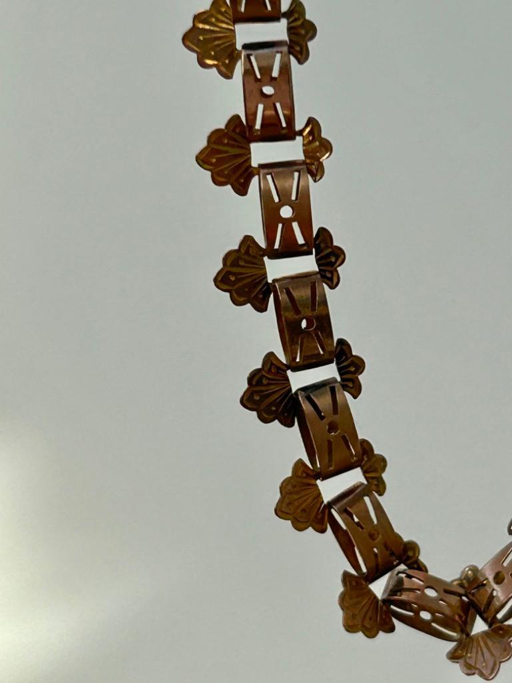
Give me the longest visible dimension of the jewellery piece @ <240, 159>. I need it in centimeters. Roughly 2.5 cm.
Give me the longest visible dimension of the rectangular link @ <303, 320>. I need it in centimeters. Roughly 1.7 cm.
How wide must the gripper open to fit around the rectangular link @ <303, 320>? I need it in centimeters. Roughly 1.0 cm.
